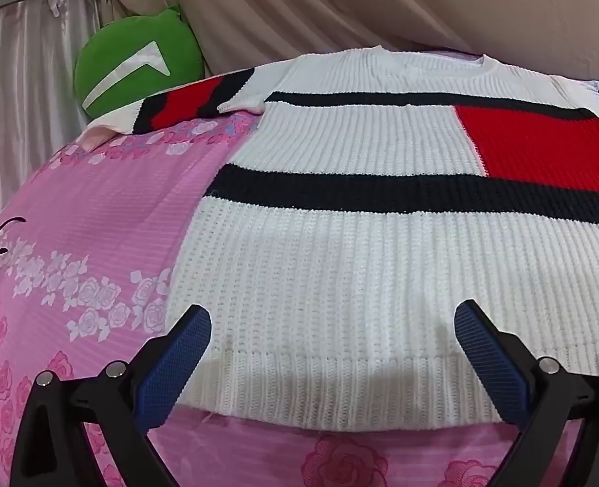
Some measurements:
Checking: how far is the pink rose bedsheet seen at (x=88, y=251) from my camera right now?
Answer:
9.0 inches
how far away is point (x=340, y=319) from the camera in this shot
Answer:
5.7 inches
What's the range from the camera to the knit sweater seen at (x=380, y=271)?
Answer:
6.2 inches
Farther one, point (x=150, y=140) or point (x=180, y=2)?
Answer:
point (x=180, y=2)
Estimate how far from the lens point (x=339, y=261) is.
Answer:
6.6 inches
does point (x=164, y=290) sit closer to the lens than point (x=460, y=383) does
Answer:
no
